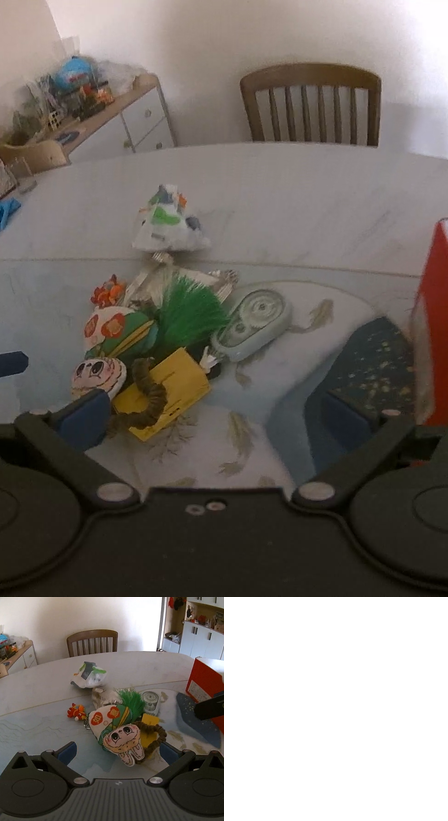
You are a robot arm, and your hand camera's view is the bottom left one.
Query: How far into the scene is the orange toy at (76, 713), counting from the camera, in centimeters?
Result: 26.2 cm.
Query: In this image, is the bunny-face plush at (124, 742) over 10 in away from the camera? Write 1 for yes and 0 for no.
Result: 0
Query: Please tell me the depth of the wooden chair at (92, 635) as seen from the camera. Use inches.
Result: 39.1 in.
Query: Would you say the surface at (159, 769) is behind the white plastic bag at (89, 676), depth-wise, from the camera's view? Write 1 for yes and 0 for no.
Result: 0
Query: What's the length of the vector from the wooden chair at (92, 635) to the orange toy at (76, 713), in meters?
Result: 0.989 m.
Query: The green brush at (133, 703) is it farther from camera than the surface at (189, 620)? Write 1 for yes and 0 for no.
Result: 0
